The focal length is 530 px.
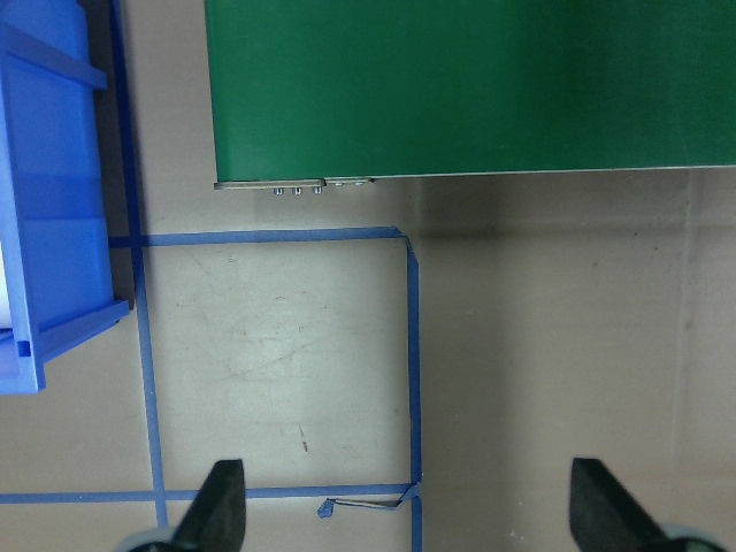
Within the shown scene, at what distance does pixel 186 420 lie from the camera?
48.6 cm

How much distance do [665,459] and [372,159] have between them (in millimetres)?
390

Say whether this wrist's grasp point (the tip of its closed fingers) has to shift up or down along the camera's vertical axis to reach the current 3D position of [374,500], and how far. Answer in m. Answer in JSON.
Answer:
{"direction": "down", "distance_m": 0.151}

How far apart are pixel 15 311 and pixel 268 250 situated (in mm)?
191

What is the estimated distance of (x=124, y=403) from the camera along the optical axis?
0.484 meters

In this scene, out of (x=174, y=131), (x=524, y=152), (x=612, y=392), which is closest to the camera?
(x=524, y=152)

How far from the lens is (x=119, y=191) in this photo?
0.454m

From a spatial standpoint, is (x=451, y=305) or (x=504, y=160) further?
(x=451, y=305)

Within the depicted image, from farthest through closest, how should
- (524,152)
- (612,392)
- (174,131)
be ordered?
(612,392) → (174,131) → (524,152)

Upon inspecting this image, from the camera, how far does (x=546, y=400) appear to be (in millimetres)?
485

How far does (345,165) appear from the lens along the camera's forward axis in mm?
381

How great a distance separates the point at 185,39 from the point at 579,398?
0.459m

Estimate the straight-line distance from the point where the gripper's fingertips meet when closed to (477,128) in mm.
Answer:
280

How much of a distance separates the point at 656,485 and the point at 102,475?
0.517 metres

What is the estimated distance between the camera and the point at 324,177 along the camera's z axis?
0.382 meters

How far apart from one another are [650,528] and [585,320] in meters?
0.386

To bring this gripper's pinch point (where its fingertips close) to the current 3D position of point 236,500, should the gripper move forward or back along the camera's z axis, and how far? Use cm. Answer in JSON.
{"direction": "back", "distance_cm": 2.3}

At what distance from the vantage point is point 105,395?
482 millimetres

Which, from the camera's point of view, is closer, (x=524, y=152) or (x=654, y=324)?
(x=524, y=152)

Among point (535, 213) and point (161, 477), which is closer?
point (535, 213)

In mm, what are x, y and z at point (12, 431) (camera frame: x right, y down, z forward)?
(-329, 141, 487)

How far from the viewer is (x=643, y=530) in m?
0.110

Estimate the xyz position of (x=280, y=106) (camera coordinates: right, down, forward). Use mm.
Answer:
(-64, -121, 376)

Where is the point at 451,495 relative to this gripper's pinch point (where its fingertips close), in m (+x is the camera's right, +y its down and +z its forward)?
(0.063, 0.145, 0.339)

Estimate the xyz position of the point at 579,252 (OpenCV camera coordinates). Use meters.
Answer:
(0.181, -0.022, 0.464)

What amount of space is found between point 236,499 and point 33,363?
0.883ft

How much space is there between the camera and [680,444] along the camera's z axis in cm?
49.3
